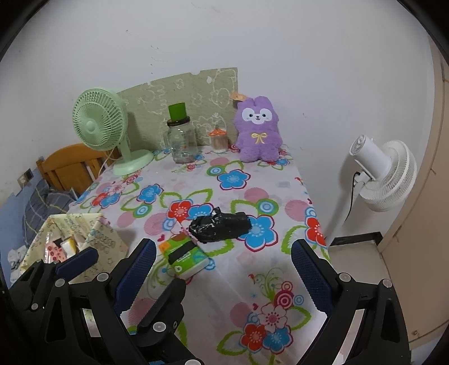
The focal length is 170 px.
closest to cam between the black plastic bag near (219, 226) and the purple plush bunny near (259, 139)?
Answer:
black plastic bag
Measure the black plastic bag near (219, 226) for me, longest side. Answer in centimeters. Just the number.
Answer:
10.5
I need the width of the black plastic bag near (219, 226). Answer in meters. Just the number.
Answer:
0.057
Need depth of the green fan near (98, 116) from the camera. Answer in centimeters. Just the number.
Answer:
36.4
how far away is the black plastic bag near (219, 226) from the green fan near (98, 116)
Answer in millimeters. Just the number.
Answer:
450
